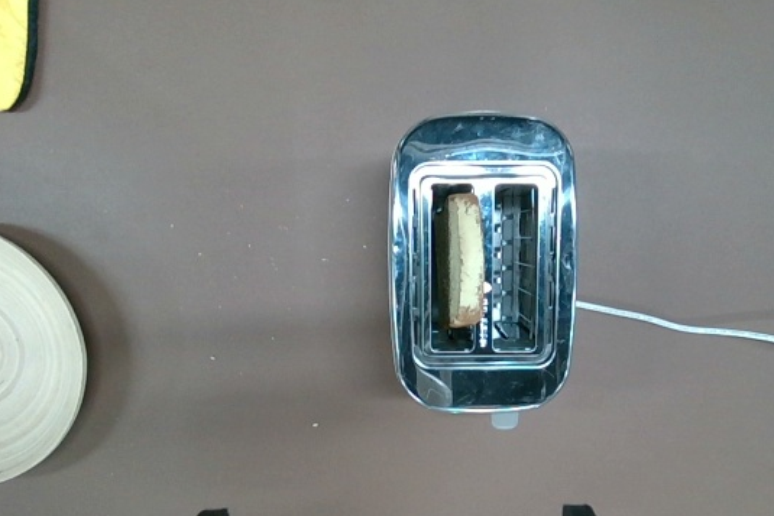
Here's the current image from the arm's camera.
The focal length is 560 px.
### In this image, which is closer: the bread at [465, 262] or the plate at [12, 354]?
the bread

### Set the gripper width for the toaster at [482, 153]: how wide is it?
I'd put it at 15.2 cm.

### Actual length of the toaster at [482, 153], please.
About 24.6 cm, I think.

